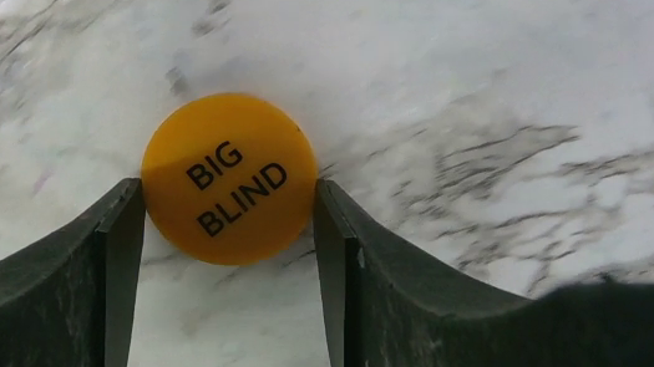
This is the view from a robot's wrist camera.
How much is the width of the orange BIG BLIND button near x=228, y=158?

46 mm

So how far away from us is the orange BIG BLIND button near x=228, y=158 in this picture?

143 mm

